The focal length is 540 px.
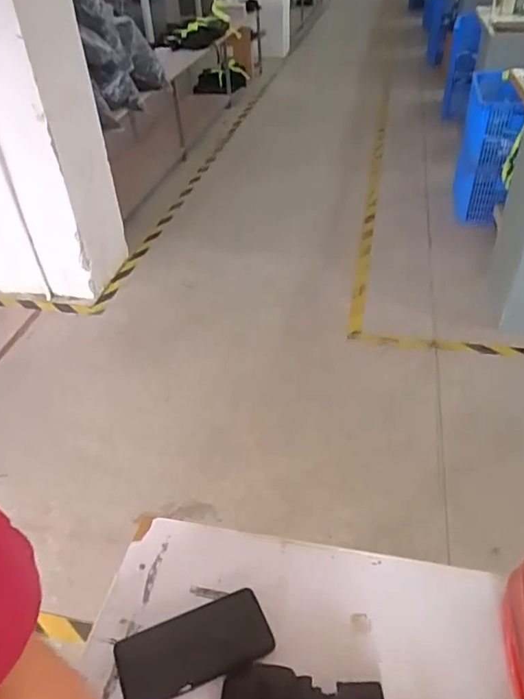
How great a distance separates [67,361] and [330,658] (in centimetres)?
198.2

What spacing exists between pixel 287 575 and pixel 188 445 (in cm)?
130.3

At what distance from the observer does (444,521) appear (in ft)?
6.284

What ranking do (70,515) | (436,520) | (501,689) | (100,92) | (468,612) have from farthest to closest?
(100,92)
(436,520)
(70,515)
(468,612)
(501,689)

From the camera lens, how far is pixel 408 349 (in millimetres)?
2258

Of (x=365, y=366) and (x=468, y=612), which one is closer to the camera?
(x=468, y=612)

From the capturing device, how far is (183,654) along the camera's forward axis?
23.16 inches

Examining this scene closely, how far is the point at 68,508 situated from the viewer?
5.313 ft

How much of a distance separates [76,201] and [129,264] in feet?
1.384

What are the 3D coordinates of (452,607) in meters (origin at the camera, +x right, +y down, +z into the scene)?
(0.223, 0.303, 0.631)

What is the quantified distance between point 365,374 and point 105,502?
3.862ft

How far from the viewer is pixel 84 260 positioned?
8.058 ft

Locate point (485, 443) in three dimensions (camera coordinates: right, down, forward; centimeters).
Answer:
(84.7, 35.8, 205.2)

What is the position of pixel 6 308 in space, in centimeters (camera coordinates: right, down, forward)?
(-119.9, -19.3, 256.4)

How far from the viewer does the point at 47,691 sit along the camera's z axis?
12.66 inches

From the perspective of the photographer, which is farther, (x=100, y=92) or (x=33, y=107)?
(x=100, y=92)

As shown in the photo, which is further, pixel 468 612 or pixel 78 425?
pixel 78 425

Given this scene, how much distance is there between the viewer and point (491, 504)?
190.9 centimetres

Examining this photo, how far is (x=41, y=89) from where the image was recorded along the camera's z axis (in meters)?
1.913

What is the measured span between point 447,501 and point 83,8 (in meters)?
2.310

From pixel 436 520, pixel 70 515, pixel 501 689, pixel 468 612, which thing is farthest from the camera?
pixel 436 520

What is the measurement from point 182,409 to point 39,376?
58.4cm

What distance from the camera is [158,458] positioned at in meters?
1.865
